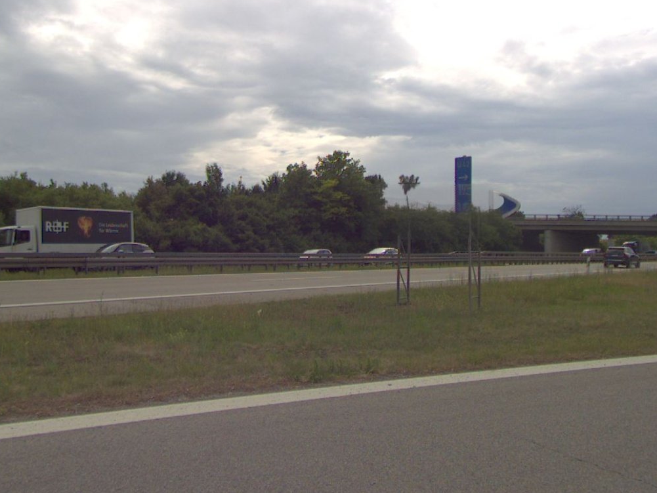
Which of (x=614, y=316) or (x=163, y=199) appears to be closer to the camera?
(x=614, y=316)

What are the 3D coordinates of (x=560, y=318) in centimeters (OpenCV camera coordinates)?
(413, 124, 1248)

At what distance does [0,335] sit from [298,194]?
2508 inches

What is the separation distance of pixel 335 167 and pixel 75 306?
67354mm

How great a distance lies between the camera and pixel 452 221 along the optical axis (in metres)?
15.5

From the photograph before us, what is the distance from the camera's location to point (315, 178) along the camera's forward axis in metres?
74.3

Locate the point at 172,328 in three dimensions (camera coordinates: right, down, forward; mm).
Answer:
(-2471, 1254, 10012)

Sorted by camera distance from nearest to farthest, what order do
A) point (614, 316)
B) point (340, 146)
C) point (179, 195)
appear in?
point (614, 316)
point (179, 195)
point (340, 146)

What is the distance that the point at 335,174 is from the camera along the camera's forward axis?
247ft

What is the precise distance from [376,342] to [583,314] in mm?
5965

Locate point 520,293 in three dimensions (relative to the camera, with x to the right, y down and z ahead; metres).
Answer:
(5.92, 1.42, 21.40)

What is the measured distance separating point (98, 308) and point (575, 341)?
24.5 feet

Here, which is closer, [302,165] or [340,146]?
[302,165]

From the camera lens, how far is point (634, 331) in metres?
10.9

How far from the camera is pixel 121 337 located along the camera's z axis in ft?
29.8

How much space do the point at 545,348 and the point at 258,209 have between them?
5659cm

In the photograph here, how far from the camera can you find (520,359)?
8.02m

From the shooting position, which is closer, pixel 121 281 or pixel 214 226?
pixel 121 281

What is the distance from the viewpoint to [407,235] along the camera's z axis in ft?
266

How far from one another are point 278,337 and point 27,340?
139 inches

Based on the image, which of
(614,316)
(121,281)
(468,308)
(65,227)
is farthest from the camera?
(65,227)

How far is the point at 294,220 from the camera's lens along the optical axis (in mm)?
66396

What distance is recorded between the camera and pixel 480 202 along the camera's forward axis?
15114 millimetres
